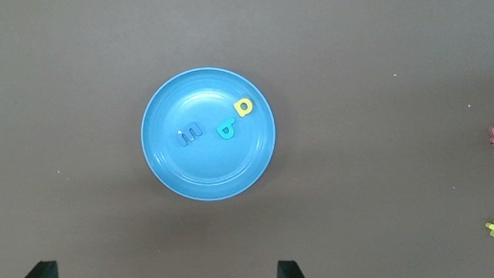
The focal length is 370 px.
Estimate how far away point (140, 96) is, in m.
0.57
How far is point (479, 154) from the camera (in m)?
0.57
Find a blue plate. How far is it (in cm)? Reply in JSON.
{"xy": [207, 129], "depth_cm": 56.0}
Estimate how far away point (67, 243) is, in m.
0.59
